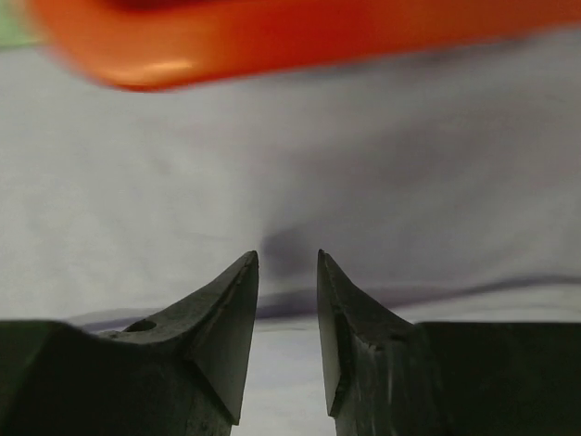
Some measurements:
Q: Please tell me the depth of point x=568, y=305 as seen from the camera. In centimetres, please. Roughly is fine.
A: 18 cm
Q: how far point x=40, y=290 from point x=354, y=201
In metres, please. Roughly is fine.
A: 0.15 m
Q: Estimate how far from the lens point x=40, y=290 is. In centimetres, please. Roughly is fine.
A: 17 cm
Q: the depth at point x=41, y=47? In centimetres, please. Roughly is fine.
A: 14 cm
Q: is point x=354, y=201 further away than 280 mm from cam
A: no
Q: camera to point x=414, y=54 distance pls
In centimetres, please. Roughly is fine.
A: 14 cm
